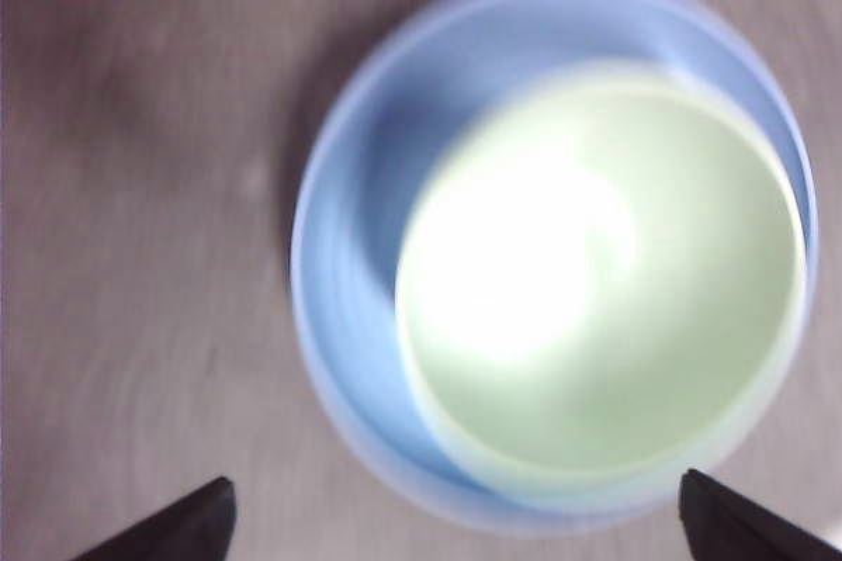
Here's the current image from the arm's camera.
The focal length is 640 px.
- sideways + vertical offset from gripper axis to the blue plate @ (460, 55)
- Left: 1 millimetre / up: 85 millimetres
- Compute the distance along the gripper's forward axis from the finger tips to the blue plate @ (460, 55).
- About 132 millimetres
